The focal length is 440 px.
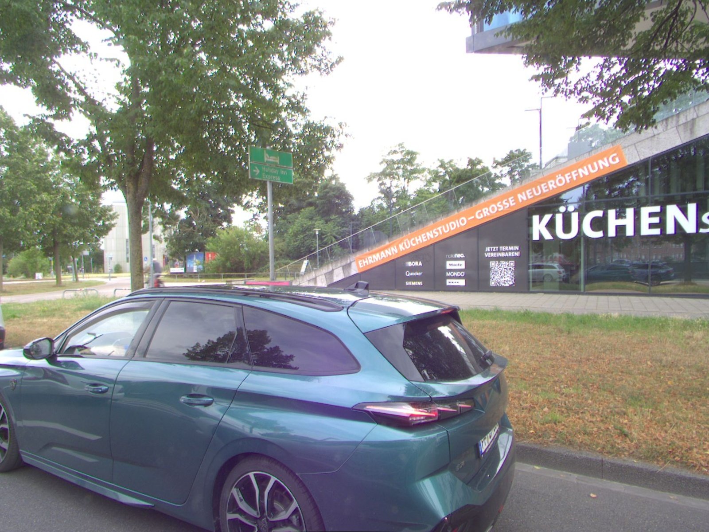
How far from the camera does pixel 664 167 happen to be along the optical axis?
965 inches

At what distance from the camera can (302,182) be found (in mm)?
8636

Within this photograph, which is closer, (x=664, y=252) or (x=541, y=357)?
(x=541, y=357)

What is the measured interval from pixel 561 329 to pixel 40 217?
115ft

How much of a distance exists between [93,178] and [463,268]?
567 inches

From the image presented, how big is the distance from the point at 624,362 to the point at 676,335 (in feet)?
10.0

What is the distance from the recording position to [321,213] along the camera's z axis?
57.6 meters

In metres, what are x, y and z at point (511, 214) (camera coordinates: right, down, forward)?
(6.35, -2.01, 17.94)

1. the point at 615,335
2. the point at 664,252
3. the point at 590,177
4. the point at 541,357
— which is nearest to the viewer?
the point at 541,357

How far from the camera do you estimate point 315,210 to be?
6363 cm

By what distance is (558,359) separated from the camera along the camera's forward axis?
6518 millimetres

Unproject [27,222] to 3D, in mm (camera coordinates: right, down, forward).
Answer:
(-20031, -2537, 26033)

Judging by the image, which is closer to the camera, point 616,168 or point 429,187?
point 616,168

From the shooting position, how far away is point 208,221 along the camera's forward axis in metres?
58.7

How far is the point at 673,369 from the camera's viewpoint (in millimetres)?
5856

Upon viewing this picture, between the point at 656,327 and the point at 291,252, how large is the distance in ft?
156

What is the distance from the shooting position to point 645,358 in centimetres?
643

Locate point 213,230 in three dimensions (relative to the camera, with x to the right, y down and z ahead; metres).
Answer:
(-19.58, -4.70, 59.98)

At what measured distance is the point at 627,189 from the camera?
2490cm

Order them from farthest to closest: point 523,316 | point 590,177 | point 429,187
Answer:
1. point 429,187
2. point 590,177
3. point 523,316

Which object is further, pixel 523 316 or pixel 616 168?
pixel 616 168

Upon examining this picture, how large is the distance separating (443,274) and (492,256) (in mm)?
2281

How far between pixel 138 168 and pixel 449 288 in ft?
46.5
